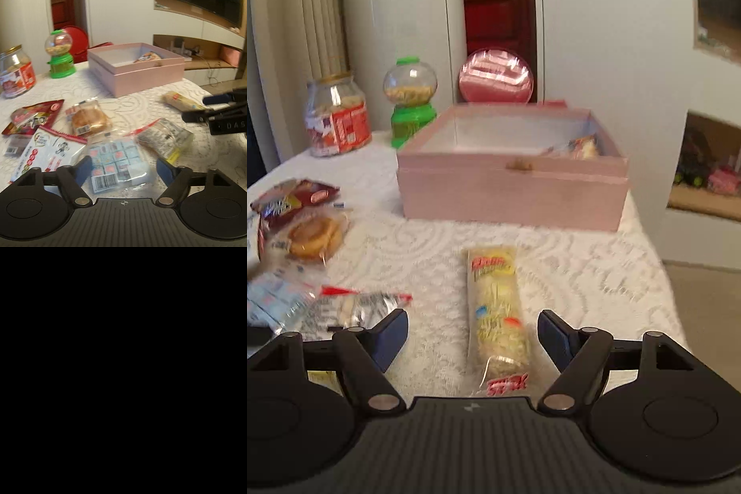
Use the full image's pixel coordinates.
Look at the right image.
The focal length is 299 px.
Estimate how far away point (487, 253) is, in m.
0.208
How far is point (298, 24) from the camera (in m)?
0.464
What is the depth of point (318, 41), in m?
0.537
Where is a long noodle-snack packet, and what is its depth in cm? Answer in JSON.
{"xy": [498, 315], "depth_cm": 15.8}
